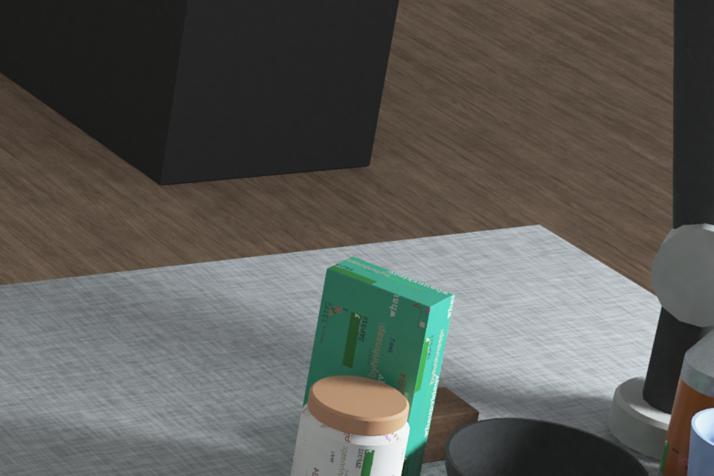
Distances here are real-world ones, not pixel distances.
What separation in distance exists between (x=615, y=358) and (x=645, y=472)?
1.212ft

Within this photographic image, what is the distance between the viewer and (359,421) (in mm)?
2055

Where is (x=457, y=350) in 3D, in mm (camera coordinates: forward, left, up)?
(2475, -88, -99)

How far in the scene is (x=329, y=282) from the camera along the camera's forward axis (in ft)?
6.984

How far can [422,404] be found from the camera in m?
2.133

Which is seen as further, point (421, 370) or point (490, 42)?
point (490, 42)

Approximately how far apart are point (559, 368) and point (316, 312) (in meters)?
0.221

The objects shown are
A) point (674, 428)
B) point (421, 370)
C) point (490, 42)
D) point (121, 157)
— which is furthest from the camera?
point (490, 42)

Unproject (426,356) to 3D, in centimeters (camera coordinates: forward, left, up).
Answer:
(211.1, -5.2, -8.9)

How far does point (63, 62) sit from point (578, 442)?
10.007ft

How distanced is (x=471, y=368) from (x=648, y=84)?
357.0cm

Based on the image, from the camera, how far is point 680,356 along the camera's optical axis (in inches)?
91.18

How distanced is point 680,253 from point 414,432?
11.37 inches

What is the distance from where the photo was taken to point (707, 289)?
7.469ft

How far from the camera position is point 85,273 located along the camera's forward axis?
4502 mm

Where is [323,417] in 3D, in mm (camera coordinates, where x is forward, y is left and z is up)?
(2065, 24, -131)

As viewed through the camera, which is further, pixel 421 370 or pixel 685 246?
pixel 685 246

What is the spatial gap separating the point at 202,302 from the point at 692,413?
1.566 ft

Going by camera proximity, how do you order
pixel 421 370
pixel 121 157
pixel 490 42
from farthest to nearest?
pixel 490 42 > pixel 121 157 > pixel 421 370

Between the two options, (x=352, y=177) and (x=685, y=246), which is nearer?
(x=685, y=246)

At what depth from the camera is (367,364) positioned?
212.9 cm

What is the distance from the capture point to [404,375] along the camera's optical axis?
6.938 feet

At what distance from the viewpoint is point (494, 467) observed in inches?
86.71
